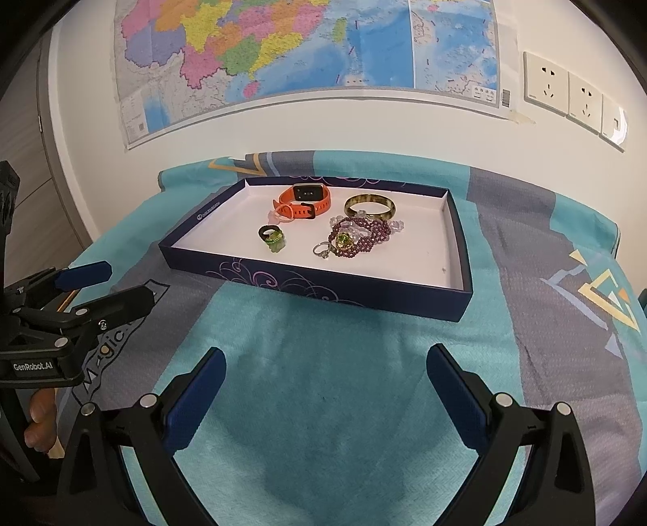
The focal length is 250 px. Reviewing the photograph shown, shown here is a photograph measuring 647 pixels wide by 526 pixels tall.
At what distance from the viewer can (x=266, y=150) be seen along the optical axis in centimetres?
41.4

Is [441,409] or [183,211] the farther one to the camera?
[183,211]

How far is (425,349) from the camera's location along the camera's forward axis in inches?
6.00

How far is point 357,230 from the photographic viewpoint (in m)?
0.239

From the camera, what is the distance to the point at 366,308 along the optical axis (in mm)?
183

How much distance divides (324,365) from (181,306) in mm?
143

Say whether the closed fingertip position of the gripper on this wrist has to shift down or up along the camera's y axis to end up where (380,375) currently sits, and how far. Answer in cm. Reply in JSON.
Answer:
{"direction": "down", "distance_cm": 2.3}

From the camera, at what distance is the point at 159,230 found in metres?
0.325

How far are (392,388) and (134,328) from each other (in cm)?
22.7

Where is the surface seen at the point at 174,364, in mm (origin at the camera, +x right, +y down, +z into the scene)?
(-114, 64, 155)

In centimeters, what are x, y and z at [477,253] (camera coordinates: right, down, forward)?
(15.6, -2.7, 21.9)

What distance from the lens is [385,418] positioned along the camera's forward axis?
12.2cm

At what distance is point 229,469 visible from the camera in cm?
10.2

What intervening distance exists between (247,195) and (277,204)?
3.77 inches

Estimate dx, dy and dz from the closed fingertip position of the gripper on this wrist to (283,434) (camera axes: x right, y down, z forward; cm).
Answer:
(-2.5, 5.1, -0.9)

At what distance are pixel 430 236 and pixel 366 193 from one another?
109 millimetres

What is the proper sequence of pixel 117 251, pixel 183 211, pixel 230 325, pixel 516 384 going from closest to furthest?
pixel 516 384 < pixel 230 325 < pixel 117 251 < pixel 183 211

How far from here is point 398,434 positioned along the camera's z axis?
114 mm

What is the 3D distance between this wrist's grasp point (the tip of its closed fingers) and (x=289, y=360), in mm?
41

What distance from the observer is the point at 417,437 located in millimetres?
110

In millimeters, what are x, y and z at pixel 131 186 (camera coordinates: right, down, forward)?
(-653, -316, 604)

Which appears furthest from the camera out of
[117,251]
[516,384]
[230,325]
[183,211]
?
[183,211]

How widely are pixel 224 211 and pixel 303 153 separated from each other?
0.174 m

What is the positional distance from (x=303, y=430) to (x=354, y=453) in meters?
0.032

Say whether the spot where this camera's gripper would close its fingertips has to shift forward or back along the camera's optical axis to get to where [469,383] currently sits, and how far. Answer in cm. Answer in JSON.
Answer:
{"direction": "back", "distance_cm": 5.6}

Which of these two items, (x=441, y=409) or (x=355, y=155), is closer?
(x=441, y=409)
